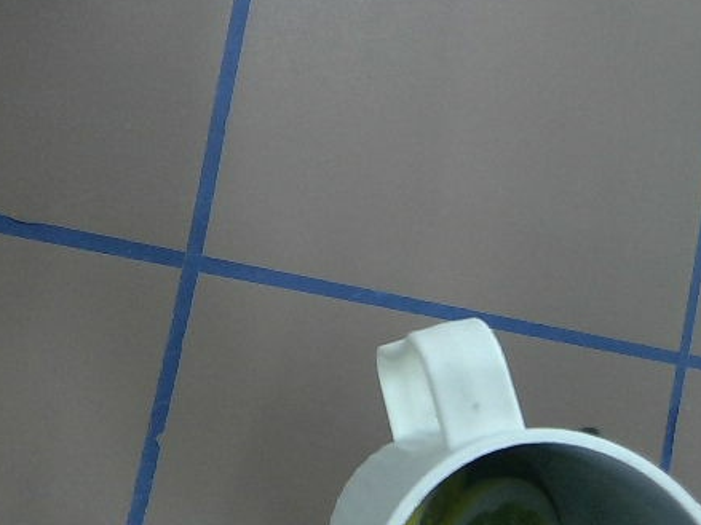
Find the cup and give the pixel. (439, 399)
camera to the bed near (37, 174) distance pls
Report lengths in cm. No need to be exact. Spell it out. No bed visible
